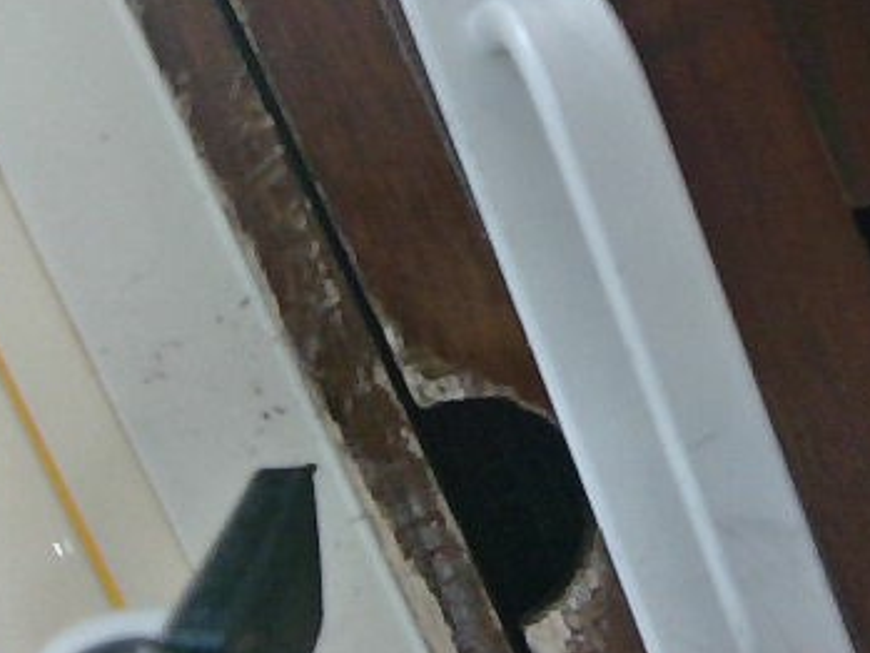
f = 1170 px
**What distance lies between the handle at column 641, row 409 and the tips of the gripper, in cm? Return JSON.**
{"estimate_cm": 1.3}

